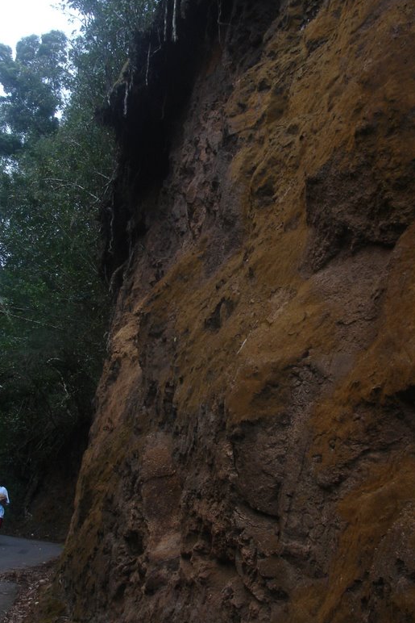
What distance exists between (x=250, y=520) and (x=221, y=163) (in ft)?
13.3

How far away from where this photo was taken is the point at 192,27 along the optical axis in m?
9.42

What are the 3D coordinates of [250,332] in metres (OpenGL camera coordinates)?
(0.32, -0.15, -5.33)

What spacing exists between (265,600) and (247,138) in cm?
432

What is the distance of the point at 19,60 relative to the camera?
1651 inches

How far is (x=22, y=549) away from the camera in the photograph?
17151mm

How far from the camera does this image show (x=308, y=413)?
431 cm

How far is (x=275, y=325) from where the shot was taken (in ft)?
16.2

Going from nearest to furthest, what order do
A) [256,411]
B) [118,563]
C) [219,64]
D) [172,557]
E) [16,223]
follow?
1. [256,411]
2. [172,557]
3. [118,563]
4. [219,64]
5. [16,223]

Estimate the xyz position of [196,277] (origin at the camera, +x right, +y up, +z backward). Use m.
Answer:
(-0.11, 0.34, -7.10)

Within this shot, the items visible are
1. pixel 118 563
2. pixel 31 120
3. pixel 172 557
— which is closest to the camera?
pixel 172 557

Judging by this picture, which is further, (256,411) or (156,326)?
(156,326)

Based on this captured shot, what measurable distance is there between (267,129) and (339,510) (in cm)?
389

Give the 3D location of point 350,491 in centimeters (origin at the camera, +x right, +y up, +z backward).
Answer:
(74, -92, -372)

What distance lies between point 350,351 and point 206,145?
5.13 metres

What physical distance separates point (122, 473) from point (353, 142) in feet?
15.1

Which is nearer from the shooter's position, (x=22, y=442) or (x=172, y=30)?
(x=172, y=30)

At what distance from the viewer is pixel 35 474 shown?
79.7ft

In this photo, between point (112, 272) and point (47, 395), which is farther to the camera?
point (47, 395)

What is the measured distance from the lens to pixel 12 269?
21057 millimetres

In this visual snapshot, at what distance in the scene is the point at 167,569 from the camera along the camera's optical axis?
5811 mm

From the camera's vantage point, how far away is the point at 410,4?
462 cm

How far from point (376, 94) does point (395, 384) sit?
1.97m
